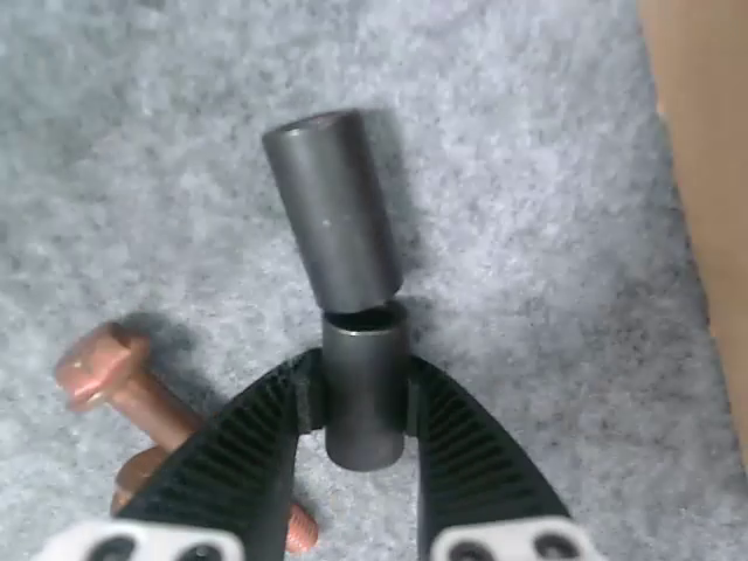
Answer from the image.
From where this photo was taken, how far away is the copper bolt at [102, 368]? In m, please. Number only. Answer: 0.101
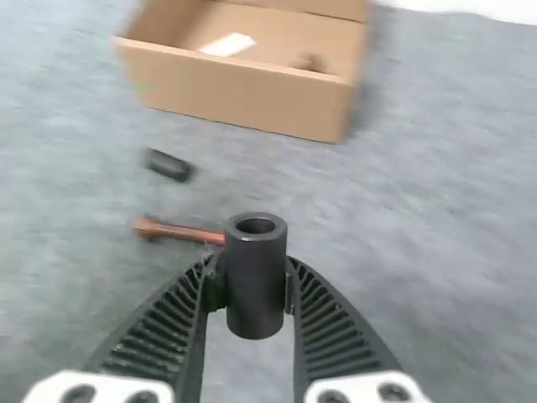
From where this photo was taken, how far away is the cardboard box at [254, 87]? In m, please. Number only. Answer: 0.299
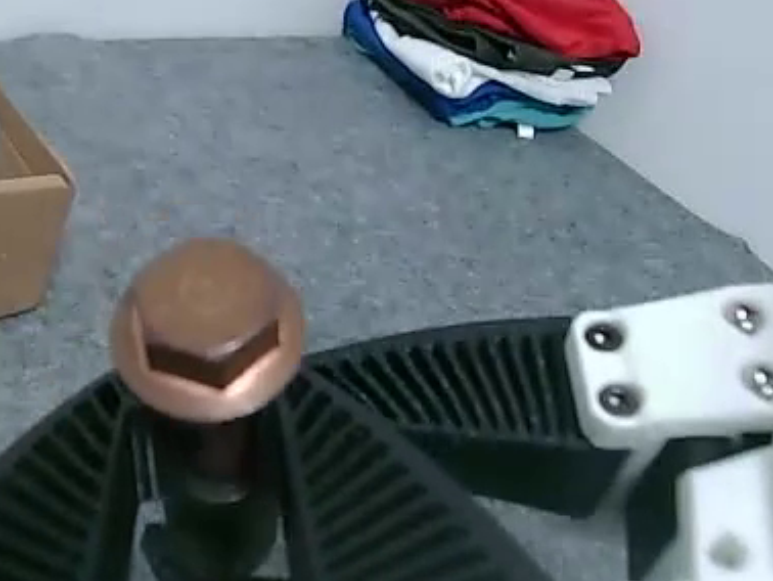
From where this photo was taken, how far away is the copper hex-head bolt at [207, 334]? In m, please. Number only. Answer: 0.092
